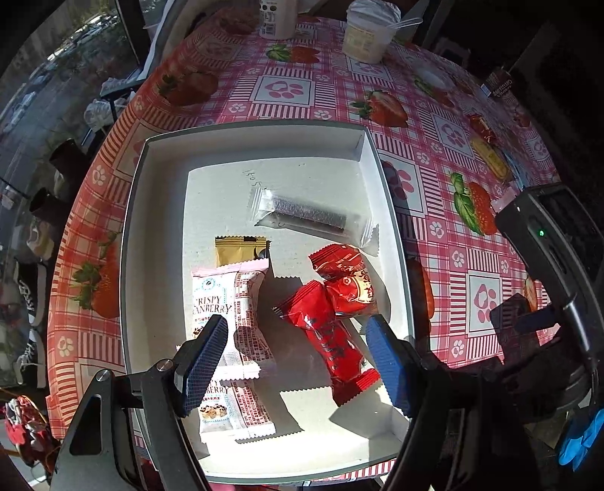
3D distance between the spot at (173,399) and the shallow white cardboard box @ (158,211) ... 17cm
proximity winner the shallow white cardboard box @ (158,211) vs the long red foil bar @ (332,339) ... the long red foil bar
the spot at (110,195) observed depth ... 16cm
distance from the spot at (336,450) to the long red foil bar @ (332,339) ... 11cm
